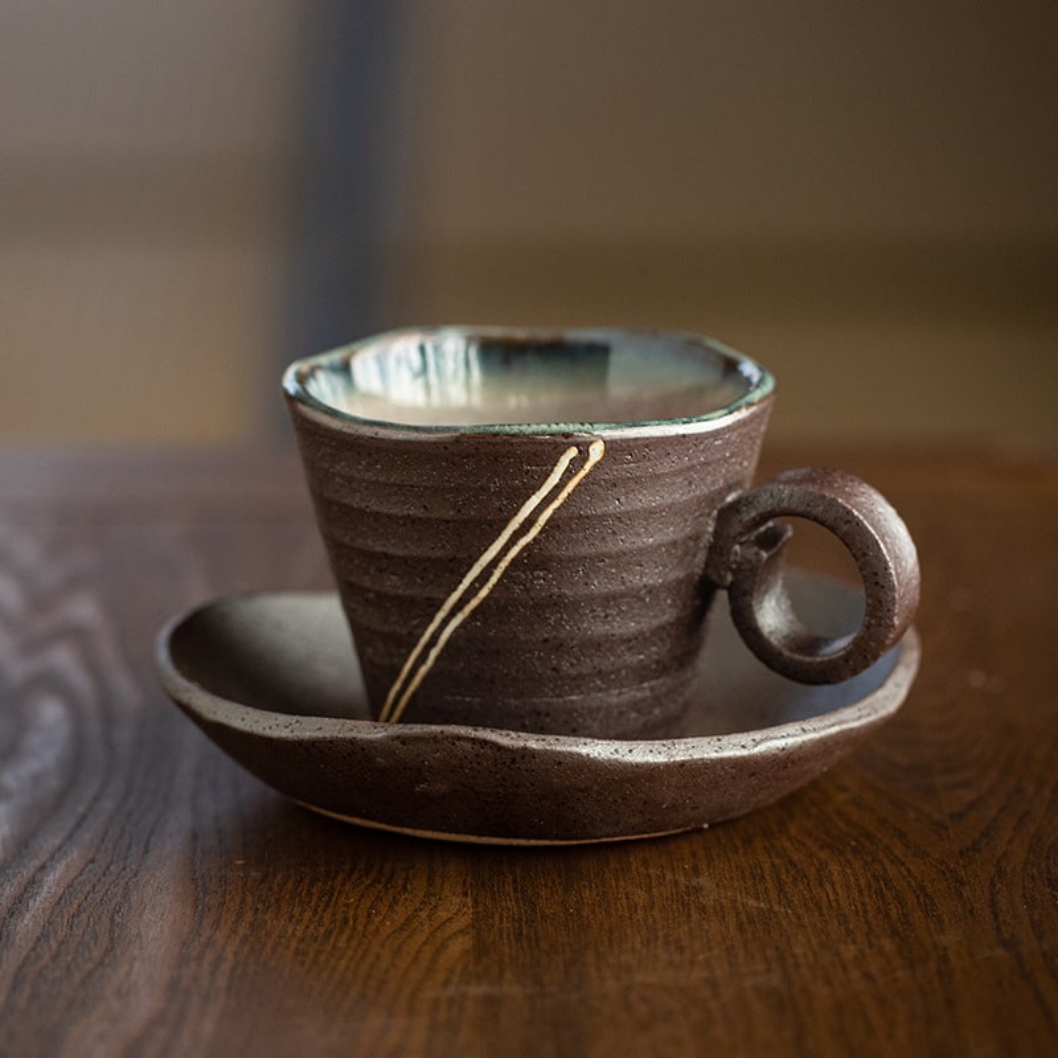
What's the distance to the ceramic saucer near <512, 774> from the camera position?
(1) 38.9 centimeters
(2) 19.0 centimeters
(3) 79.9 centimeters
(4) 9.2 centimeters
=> (1) 38.9 centimeters
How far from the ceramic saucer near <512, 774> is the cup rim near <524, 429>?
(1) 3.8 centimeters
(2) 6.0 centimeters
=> (2) 6.0 centimeters
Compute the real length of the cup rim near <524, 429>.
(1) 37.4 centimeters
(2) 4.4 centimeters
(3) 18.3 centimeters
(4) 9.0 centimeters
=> (4) 9.0 centimeters
